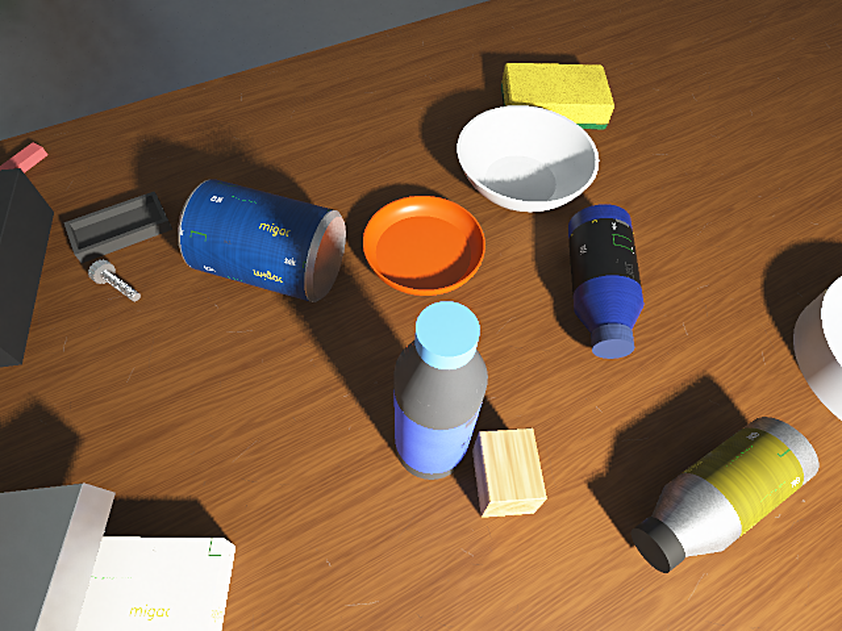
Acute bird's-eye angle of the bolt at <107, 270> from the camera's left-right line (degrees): 35°
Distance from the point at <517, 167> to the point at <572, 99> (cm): 10 cm
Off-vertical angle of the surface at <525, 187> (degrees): 90°
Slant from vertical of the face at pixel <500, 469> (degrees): 90°
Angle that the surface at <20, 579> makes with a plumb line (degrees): 68°
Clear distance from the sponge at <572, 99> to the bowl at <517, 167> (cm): 2 cm
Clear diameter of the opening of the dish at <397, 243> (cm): 10 cm
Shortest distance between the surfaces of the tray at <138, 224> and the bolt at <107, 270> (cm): 2 cm
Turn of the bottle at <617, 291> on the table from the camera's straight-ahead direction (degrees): 2°
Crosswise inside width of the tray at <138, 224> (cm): 3 cm
